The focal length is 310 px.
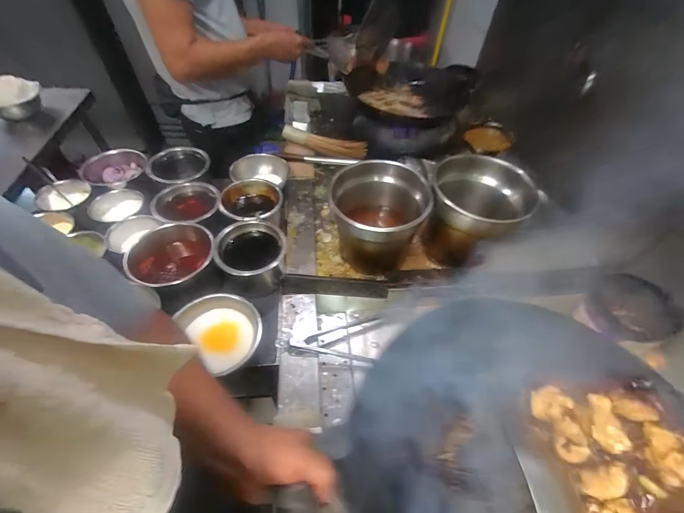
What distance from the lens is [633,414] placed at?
0.365 meters

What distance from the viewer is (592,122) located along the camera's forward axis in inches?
36.34

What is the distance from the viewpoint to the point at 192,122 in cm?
106.4

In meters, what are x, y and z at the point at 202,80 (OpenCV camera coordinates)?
(-0.377, -0.478, 0.832)

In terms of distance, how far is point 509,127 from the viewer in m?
1.098

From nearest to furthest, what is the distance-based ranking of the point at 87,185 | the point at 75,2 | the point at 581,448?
the point at 581,448
the point at 87,185
the point at 75,2

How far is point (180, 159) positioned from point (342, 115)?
698mm

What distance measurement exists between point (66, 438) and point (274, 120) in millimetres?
1125

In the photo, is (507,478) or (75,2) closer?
(507,478)

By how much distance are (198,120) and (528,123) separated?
3.665 ft

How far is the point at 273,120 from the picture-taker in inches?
43.66

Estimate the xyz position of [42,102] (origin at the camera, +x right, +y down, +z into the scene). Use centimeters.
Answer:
(-103.3, -53.0, 105.8)

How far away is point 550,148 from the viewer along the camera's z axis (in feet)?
3.396

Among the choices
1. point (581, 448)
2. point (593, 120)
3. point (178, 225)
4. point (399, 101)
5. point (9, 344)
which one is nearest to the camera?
point (9, 344)

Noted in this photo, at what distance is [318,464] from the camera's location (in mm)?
330

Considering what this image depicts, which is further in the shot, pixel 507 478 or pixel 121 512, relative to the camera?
pixel 507 478

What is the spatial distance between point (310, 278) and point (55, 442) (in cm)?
60.2

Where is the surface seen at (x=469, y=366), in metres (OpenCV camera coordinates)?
(0.183, 0.157, 0.439)

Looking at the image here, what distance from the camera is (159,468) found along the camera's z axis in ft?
0.600

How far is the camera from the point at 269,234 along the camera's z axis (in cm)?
75.2

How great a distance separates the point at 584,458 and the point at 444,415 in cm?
18.5

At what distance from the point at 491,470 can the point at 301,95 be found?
1.476 metres

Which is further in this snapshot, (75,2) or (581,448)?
(75,2)
